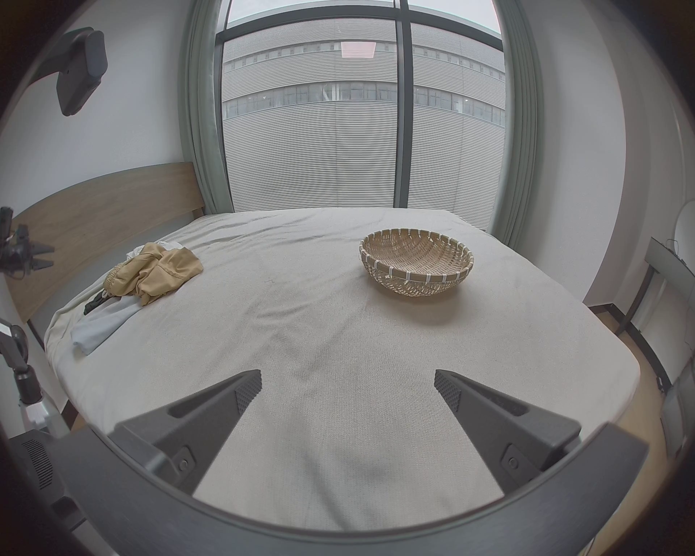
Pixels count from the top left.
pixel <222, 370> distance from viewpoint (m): 0.24
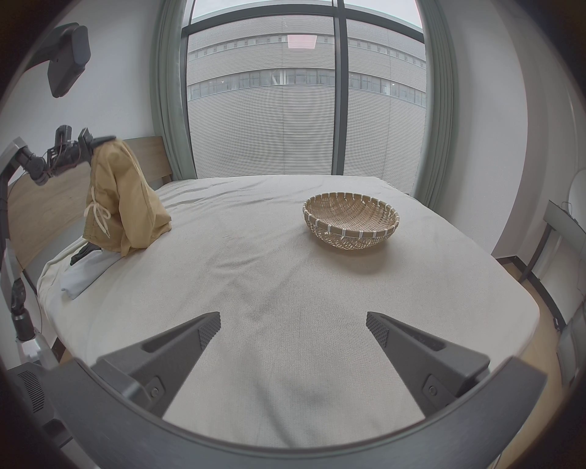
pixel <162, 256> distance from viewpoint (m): 0.38
